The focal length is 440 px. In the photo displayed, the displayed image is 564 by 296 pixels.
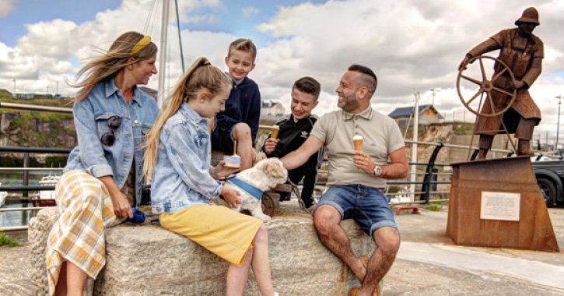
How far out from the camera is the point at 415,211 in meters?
7.80

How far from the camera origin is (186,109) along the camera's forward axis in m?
2.40

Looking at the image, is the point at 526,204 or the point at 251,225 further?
the point at 526,204

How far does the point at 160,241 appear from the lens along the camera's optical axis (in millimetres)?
2133

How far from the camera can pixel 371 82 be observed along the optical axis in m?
3.23

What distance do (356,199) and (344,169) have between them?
0.82 ft

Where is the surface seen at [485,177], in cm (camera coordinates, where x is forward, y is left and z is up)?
(499, -232, -34)

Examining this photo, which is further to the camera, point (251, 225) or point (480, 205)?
point (480, 205)

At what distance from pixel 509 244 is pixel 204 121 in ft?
13.4

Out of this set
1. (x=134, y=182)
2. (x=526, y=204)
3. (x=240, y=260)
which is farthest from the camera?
(x=526, y=204)

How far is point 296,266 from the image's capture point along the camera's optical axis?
8.80 feet

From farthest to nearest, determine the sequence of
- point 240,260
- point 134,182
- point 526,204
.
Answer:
point 526,204
point 134,182
point 240,260

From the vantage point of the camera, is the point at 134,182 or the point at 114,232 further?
the point at 134,182

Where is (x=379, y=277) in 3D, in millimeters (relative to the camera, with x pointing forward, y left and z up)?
(2766, -615, -820)

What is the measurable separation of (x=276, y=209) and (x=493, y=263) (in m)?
2.32

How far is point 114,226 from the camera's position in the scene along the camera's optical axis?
233 centimetres

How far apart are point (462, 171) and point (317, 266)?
299 cm

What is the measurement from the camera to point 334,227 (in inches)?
107

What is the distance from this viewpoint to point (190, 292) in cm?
228

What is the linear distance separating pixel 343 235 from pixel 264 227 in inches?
27.8

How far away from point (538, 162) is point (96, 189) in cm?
1219

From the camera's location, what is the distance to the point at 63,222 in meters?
2.08

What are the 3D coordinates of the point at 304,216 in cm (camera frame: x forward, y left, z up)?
(304, -16, -48)
